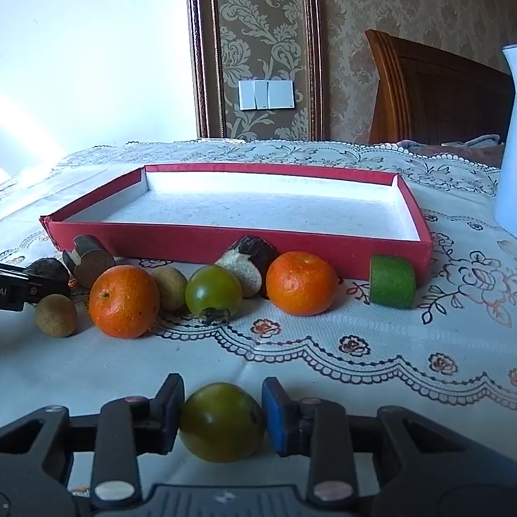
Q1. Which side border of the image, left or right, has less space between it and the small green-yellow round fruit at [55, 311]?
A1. left

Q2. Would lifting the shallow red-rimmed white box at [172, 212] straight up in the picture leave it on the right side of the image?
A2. no

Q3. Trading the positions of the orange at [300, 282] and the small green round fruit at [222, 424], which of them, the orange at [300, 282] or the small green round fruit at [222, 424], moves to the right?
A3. the small green round fruit

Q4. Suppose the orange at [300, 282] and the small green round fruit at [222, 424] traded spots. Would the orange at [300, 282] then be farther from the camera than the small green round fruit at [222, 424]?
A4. no

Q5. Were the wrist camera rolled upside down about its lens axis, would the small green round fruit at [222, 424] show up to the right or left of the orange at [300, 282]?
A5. right

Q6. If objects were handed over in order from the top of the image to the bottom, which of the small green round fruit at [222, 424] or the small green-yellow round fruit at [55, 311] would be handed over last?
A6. the small green round fruit

